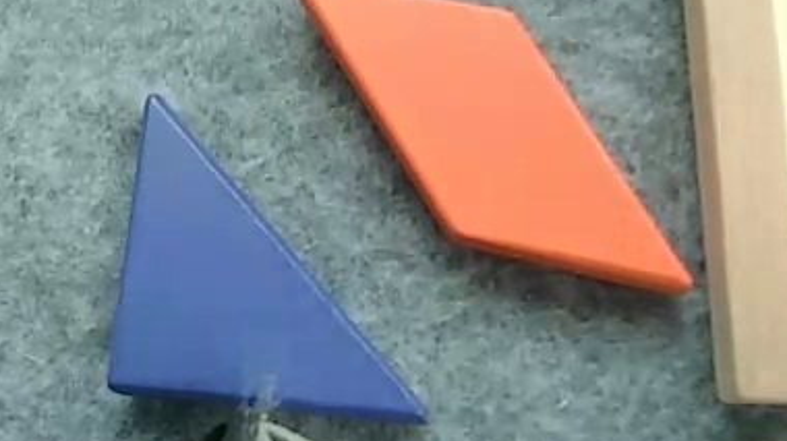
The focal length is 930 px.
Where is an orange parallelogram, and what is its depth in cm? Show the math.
Location: (487, 160)
Endpoints: (414, 184), (562, 85)
Size in pixels = sqrt((562 - 414)^2 + (184 - 85)^2) = 178 px
Physical size: about 2.5 cm
Distance from the camera = focal length * physical size / size in pixels = 930 * 2.5 / 178 = 13.1 cm
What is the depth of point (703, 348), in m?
0.134
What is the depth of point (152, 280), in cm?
13.6
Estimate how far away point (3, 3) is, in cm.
15.6
